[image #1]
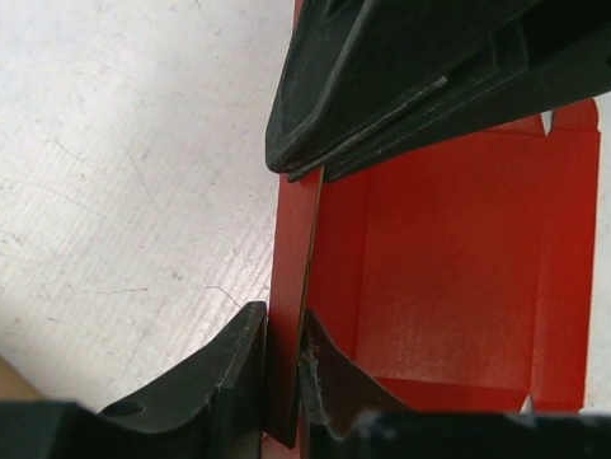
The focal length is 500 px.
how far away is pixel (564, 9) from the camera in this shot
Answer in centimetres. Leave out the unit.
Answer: 7.7
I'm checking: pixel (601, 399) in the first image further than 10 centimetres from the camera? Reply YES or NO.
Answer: YES.
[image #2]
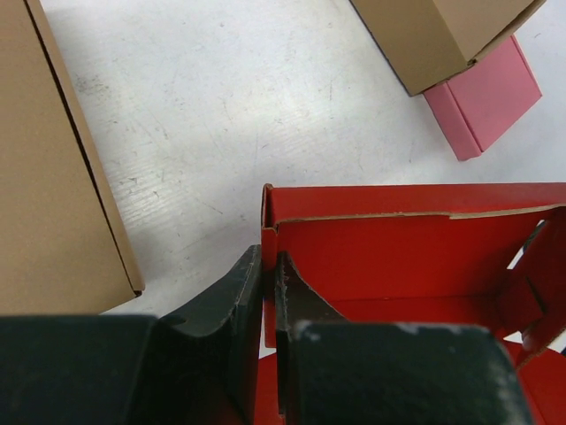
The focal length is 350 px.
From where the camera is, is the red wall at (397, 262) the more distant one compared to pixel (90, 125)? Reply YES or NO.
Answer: NO.
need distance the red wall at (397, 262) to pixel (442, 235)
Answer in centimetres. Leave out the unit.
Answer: 2.5
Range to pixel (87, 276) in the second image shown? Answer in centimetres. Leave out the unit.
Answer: 16.7
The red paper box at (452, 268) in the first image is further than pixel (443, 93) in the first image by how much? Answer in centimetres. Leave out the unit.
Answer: 13.1
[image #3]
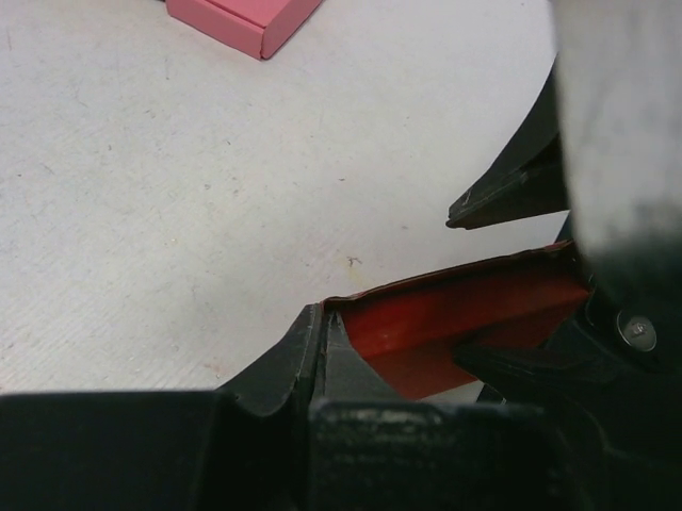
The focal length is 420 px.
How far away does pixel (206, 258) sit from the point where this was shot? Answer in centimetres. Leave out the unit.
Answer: 23.9
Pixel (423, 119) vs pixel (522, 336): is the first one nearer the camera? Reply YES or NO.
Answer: NO.
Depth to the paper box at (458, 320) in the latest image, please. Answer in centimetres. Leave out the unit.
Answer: 15.7
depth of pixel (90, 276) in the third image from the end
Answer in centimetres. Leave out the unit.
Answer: 23.5
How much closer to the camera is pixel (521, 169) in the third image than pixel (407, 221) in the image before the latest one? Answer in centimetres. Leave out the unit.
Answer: 3.6
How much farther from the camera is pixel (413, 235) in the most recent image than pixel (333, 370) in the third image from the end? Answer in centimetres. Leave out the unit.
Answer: 18.4
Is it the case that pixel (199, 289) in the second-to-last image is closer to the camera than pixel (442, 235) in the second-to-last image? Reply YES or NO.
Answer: NO.
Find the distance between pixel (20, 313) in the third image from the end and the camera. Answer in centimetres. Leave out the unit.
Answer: 23.5
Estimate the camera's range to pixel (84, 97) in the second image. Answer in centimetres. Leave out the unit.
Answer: 22.6
